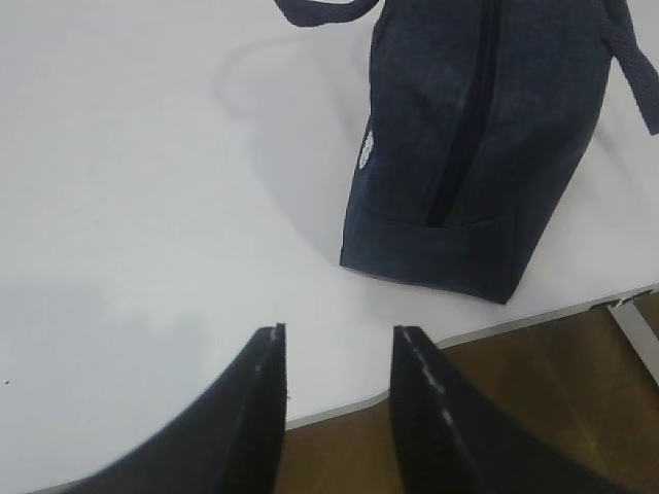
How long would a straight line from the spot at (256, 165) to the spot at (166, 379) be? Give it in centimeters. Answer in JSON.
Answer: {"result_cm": 19.9}
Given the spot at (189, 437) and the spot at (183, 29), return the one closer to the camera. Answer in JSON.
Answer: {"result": "spot at (189, 437)"}
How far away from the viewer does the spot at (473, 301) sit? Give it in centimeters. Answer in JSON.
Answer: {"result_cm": 36.6}
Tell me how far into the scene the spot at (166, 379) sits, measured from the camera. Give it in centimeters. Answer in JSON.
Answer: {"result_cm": 34.1}
